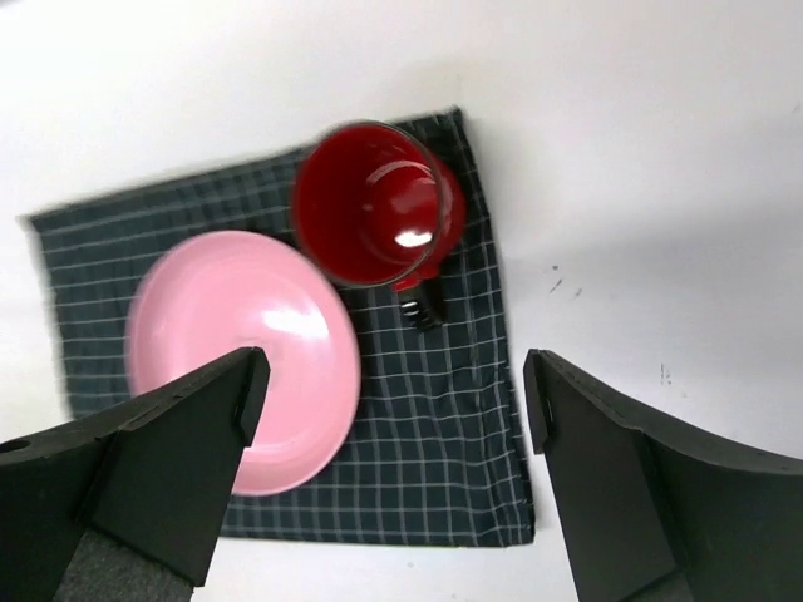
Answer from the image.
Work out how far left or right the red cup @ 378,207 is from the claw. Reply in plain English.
It comes to 1.9 cm to the left.

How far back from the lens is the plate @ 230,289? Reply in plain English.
Roughly 38.0 cm from the viewpoint.

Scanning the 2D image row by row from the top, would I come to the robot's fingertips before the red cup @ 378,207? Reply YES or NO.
NO.

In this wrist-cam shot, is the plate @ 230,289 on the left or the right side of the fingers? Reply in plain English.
Left for the plate @ 230,289.

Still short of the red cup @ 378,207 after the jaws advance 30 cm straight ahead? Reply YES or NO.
NO

